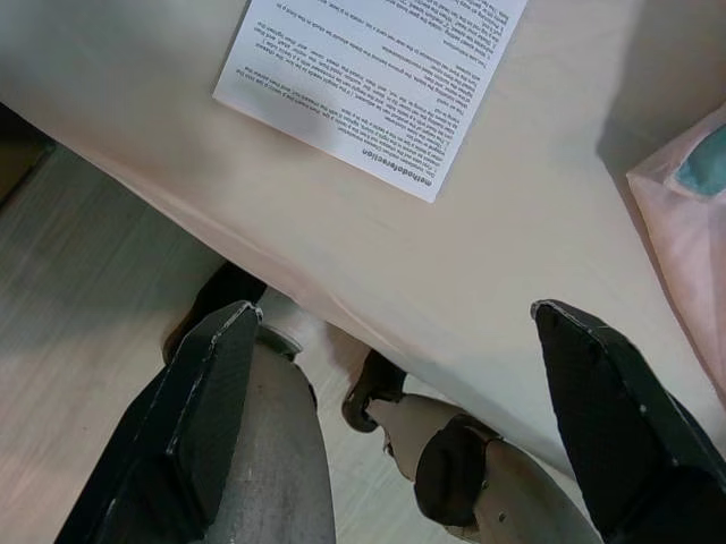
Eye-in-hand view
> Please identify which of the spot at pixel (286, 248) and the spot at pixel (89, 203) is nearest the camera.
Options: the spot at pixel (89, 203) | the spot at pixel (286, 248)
the spot at pixel (286, 248)
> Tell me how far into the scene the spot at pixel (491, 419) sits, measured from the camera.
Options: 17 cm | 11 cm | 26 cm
26 cm
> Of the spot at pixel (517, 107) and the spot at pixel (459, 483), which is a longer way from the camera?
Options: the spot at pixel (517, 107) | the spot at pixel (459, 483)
the spot at pixel (459, 483)
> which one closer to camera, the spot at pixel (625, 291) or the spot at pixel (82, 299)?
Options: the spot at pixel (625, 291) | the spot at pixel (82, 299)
the spot at pixel (625, 291)
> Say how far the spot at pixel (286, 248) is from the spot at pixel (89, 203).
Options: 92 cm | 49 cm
49 cm
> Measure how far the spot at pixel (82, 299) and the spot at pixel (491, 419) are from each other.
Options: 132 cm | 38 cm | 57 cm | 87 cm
57 cm
